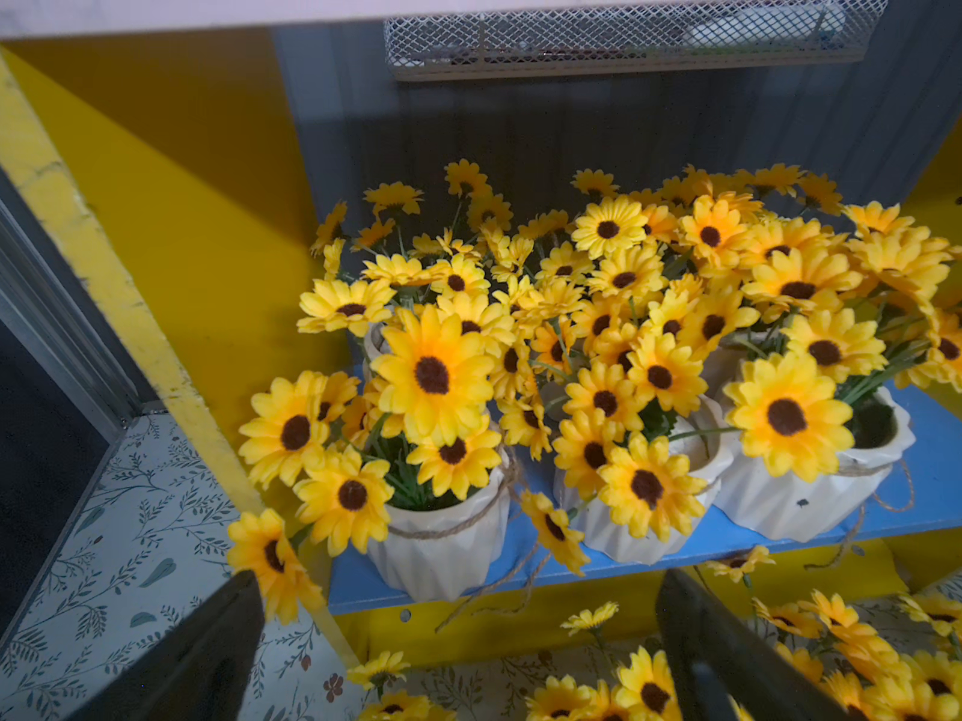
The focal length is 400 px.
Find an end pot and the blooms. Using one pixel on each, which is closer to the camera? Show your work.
End pot: pixel (440, 548), depth ≈ 19.8 cm
Blooms: pixel (434, 374), depth ≈ 11.8 cm
Compare the depths: 11.8 < 19.8
Closer to the camera: blooms
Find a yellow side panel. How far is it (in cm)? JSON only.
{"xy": [162, 250], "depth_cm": 11.6}
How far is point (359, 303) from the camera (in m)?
0.155
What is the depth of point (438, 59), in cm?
29.7
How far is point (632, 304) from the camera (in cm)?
22.0
